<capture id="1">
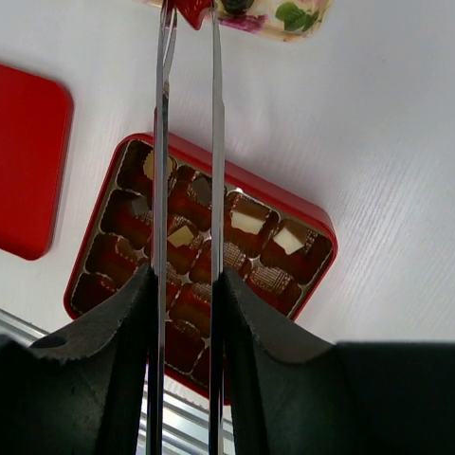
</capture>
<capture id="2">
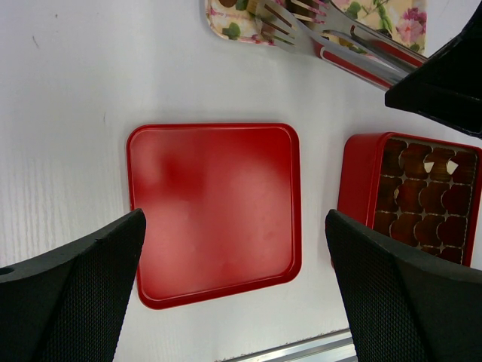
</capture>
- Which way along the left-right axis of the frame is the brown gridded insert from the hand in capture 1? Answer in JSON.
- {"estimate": "left"}
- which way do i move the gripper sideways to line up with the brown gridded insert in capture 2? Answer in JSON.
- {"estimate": "right"}
